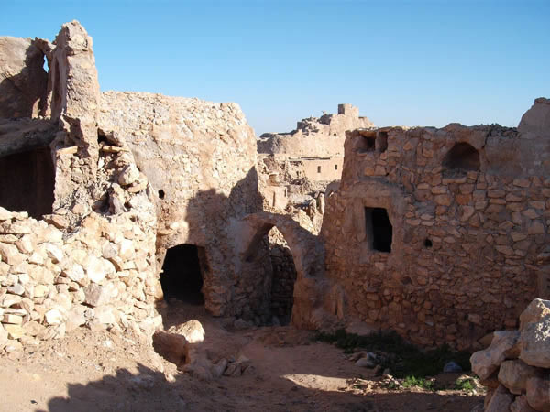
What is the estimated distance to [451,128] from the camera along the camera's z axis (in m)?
8.48

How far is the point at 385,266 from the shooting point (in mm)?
9227

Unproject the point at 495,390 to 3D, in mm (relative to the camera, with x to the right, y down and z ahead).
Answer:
(1590, 1332, 4230)

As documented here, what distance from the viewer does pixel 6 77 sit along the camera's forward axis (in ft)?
41.1

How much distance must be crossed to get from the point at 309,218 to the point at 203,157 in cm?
436

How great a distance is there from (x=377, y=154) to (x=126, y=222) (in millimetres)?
4257

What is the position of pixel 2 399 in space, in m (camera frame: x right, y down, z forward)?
(-2.04, 1.45, 4.39)

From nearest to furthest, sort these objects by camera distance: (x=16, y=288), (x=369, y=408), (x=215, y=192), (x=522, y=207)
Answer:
(x=16, y=288) < (x=369, y=408) < (x=522, y=207) < (x=215, y=192)

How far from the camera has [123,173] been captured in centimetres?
807

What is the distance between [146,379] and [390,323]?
4.73m

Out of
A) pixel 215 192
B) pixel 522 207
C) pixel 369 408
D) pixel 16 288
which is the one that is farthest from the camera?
pixel 215 192

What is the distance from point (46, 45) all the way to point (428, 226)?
8972 mm

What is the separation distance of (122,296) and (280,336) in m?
3.97

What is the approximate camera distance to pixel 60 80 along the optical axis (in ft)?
33.5

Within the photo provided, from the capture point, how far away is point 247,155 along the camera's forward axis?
482 inches

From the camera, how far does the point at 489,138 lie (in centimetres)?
815

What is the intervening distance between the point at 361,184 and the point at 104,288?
15.6ft

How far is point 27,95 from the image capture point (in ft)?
42.2

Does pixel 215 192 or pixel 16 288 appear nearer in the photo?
pixel 16 288

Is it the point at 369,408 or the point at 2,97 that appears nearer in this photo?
the point at 369,408

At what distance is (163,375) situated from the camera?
604 cm

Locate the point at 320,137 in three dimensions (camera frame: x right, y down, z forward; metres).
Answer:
(2.19, -3.30, 28.31)
